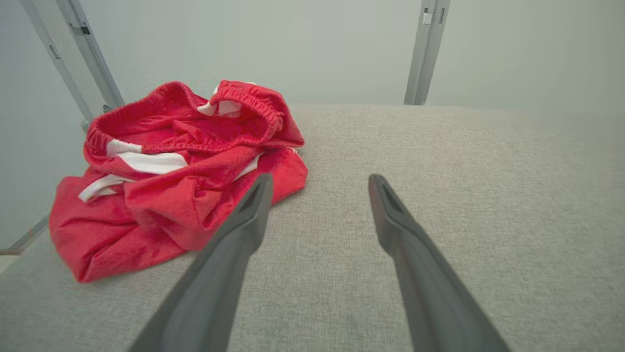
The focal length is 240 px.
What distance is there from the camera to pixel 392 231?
79 mm

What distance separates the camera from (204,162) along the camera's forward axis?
19.5 centimetres

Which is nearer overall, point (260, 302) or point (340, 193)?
point (260, 302)

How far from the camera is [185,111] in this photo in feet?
0.82

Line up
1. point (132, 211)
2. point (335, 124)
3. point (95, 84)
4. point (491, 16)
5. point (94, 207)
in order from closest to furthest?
point (132, 211), point (94, 207), point (335, 124), point (491, 16), point (95, 84)

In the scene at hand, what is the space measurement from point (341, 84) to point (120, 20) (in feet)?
2.21

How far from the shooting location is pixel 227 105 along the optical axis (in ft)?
0.71

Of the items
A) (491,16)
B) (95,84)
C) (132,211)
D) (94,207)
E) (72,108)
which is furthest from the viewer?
(95,84)

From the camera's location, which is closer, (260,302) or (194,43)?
(260,302)

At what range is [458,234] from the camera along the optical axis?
20.0 cm

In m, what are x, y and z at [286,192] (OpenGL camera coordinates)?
(-0.025, -0.024, -0.230)

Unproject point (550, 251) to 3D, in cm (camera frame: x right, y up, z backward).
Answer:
(19.1, -6.8, -18.3)

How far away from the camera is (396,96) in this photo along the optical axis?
72.7 cm

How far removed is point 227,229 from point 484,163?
0.970 feet

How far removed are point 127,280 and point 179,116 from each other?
0.15 meters

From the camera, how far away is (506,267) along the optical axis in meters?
0.18

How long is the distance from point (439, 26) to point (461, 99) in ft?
0.75

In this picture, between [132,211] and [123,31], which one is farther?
[123,31]

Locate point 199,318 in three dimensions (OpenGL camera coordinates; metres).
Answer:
(-0.027, -0.036, -0.055)

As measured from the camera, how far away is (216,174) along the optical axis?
0.20 metres

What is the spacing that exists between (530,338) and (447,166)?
0.17 m

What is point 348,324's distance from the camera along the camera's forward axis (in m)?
0.16

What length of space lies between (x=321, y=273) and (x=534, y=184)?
0.786ft
